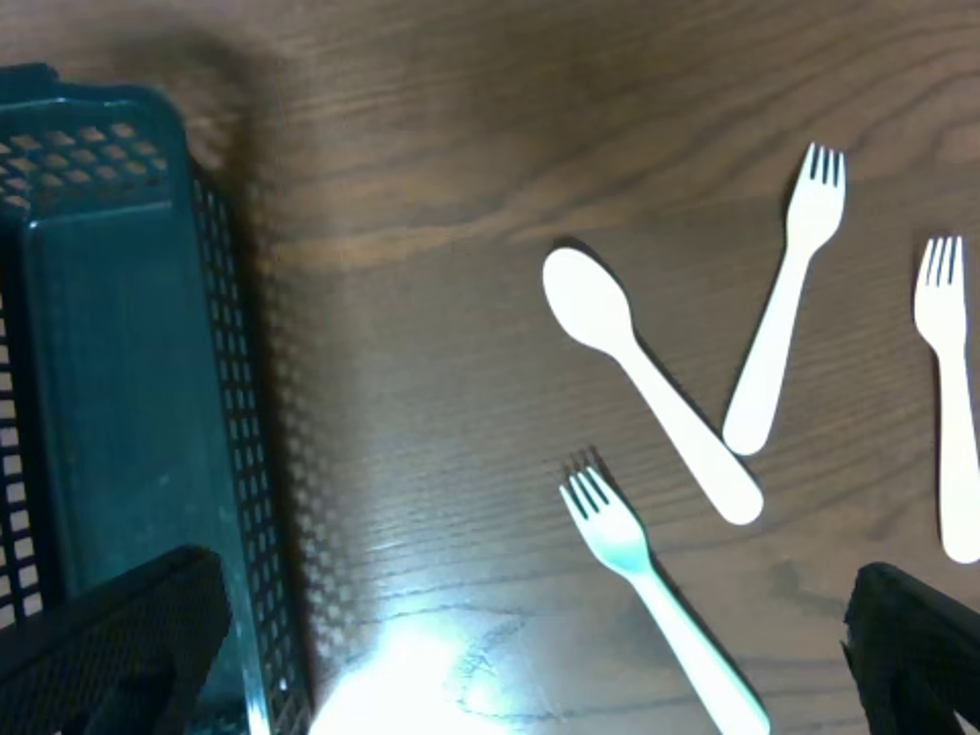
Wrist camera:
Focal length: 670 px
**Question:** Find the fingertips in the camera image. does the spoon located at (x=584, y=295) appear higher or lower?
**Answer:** Higher

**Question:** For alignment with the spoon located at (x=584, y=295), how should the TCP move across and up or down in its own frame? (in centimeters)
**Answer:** 2.4 centimeters to the right, 3.0 centimeters down

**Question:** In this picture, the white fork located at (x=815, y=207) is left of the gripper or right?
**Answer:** Right

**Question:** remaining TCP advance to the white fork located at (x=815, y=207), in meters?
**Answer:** Roughly 0.256 meters

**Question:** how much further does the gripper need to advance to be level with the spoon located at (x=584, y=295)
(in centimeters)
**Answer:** Roughly 23.0 centimeters

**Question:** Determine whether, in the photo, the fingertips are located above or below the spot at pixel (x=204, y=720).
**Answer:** Above

